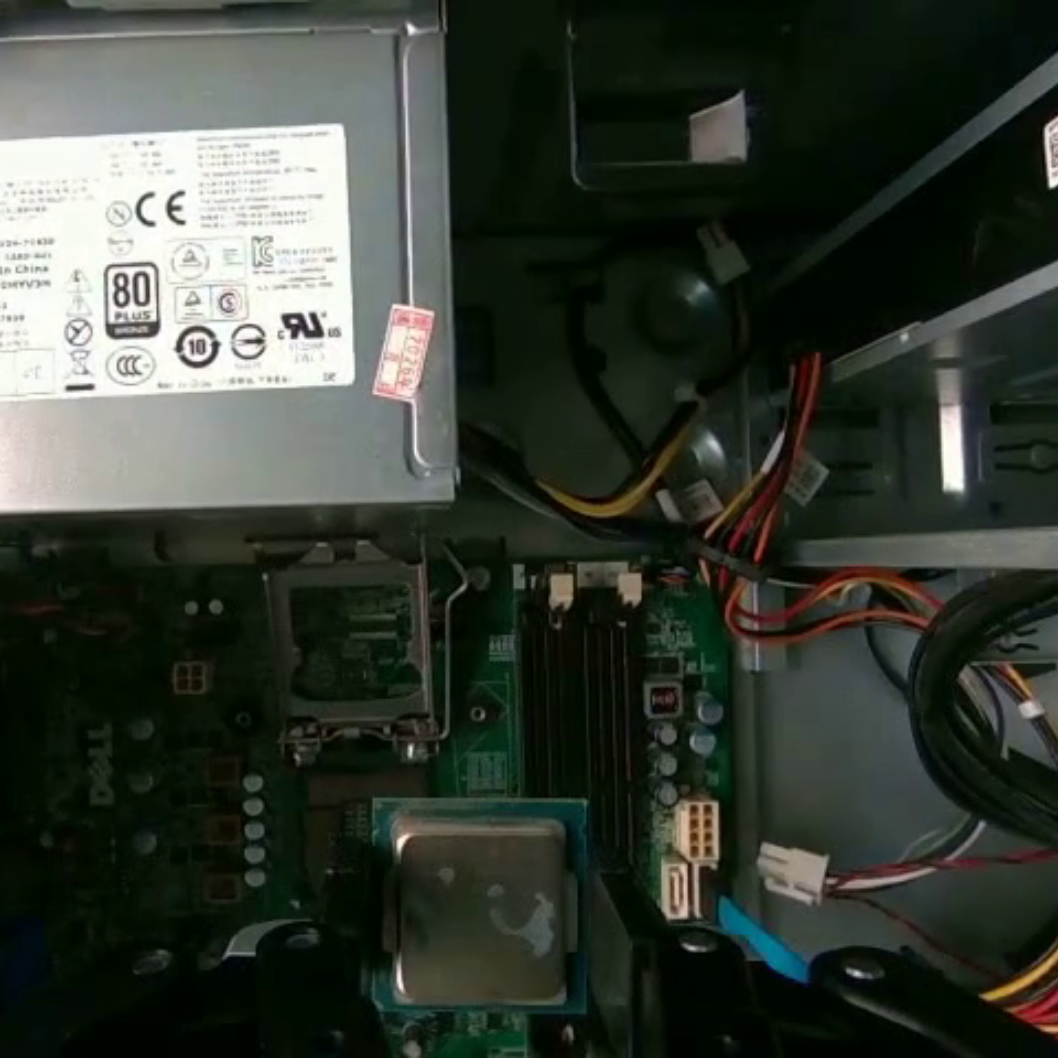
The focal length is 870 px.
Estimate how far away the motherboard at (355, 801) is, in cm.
27.8
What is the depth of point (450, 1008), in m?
0.147
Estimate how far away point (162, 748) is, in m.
0.277
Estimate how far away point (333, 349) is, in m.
0.139
